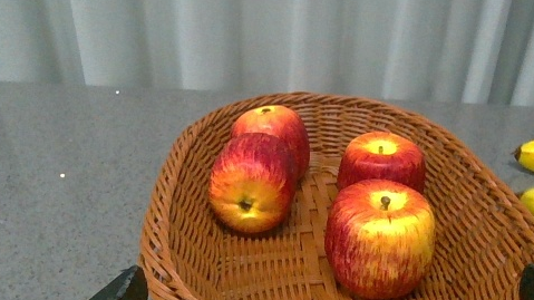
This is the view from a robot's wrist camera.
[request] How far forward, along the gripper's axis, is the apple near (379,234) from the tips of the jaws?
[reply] Roughly 12.5cm
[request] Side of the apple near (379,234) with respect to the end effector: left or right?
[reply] Right
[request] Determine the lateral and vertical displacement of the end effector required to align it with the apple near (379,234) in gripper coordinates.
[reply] 4.4cm right, then 8.4cm down
